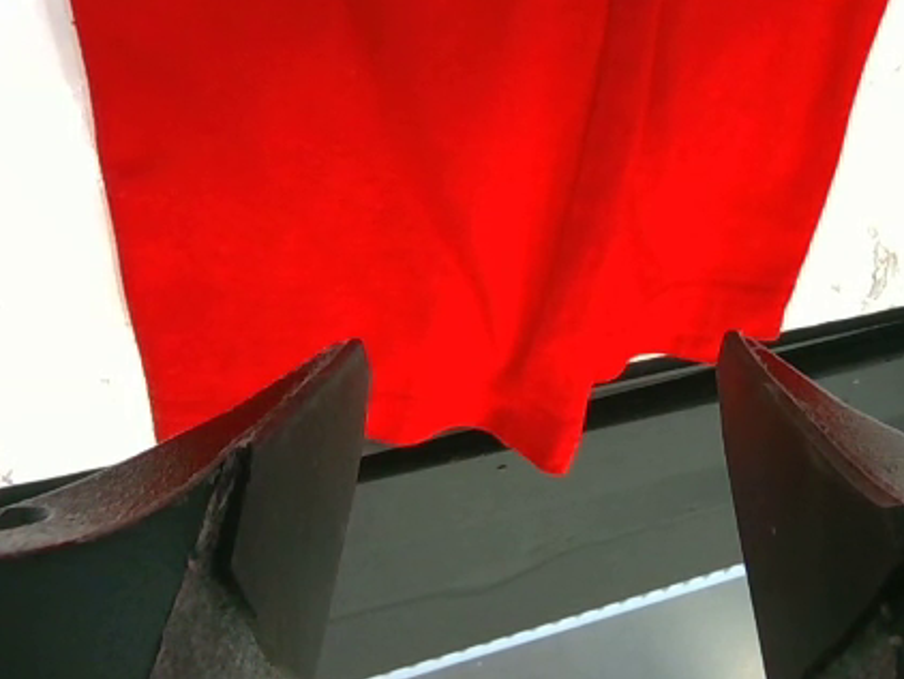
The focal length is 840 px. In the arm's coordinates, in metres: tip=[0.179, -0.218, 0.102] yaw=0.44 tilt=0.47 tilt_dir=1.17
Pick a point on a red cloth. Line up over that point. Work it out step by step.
Red cloth: at (476, 35)
Going straight down, the gripper lands at: (421, 156)
Error right in the picture ≈ 0.014 m
Error up in the picture ≈ 0.031 m
Picture right, in the arm's axes = (cos(yaw), sin(yaw)) = (cos(0.44), sin(0.44)) = (0.905, 0.426)
Picture up, in the arm's axes = (-sin(yaw), cos(yaw)) = (-0.426, 0.905)
Move = error right × picture right + error up × picture up = 0.014 × (0.905, 0.426) + 0.031 × (-0.426, 0.905) = (-0.001, 0.034) m
Target = tip + move = (0.179, -0.218) + (-0.001, 0.034) = (0.178, -0.184) m
Length of the move = √((-0.001)² + 0.034²) = 0.034 m
Lined up before the move (within 0.02 m)? 0.034 ≥ 0.02, so no
